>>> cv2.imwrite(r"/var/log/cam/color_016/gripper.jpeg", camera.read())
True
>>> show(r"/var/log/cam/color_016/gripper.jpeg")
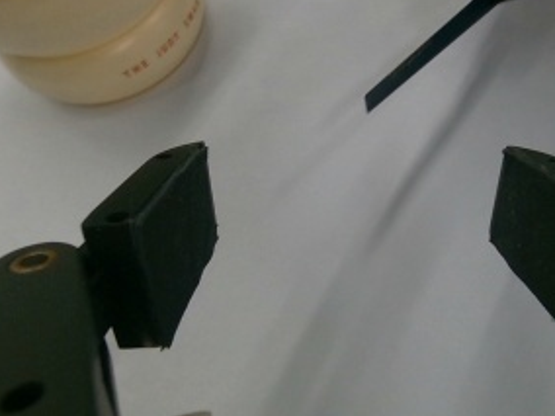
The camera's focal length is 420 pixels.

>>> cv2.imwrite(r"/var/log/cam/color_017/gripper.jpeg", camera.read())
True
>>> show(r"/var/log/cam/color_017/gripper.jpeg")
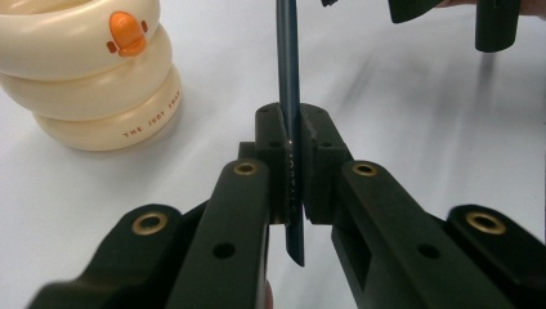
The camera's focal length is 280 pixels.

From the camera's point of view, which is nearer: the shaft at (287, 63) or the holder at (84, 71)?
The shaft.
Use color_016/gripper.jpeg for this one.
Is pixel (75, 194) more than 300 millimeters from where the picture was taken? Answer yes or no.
No.
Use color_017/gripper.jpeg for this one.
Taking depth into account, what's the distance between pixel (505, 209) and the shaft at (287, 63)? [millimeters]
Approximately 201 millimeters.
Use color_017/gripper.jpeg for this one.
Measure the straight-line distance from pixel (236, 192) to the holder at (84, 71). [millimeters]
Approximately 131 millimeters.
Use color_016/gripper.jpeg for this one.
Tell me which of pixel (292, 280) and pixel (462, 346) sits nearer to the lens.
Pixel (462, 346).
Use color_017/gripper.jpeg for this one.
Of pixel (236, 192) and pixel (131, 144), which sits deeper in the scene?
Pixel (131, 144).
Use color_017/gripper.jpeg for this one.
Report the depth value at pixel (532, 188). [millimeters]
Approximately 205 millimeters.
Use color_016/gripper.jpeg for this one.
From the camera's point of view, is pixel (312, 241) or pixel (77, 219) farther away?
Pixel (77, 219).
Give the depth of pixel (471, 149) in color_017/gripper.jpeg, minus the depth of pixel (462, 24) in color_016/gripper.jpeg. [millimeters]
74 millimeters.
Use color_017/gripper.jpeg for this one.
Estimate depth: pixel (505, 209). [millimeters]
Approximately 194 millimeters.
